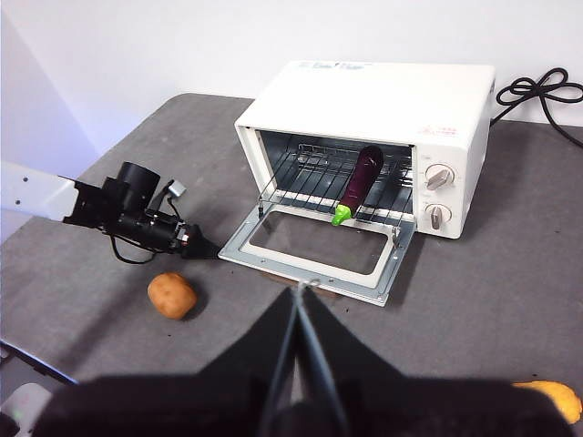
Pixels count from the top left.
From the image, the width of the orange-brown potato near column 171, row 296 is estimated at 6 centimetres.
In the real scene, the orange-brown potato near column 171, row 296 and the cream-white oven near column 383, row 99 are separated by 44 centimetres, point to point.
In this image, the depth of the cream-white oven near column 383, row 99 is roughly 62 centimetres.
